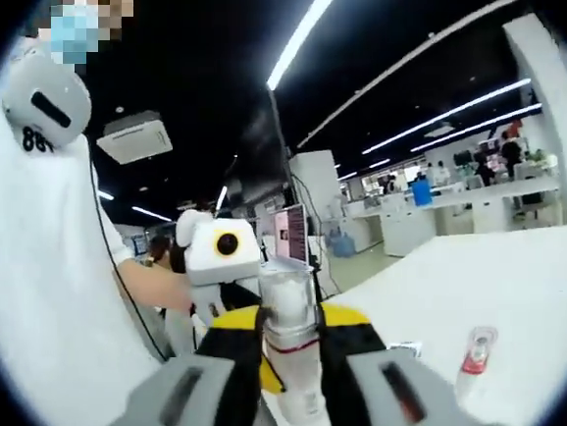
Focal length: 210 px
Find the distance between the computer monitor at (294,234) and the camera. Report lengths in centimeters. Answer: 82 cm
Who is nearer to the camera, the surface at (381,207) or the surface at (363,61)? Answer: the surface at (363,61)
Checking: how far is the surface at (337,180) from my camera right now? Report lengths in centimeters. Answer: 506 cm
The surface at (407,147) is how far from the camera? Report lengths in centimeters. Answer: 488 cm
what is distance of the surface at (345,210) to the camera
Report lengths in centimeters. Answer: 390 cm
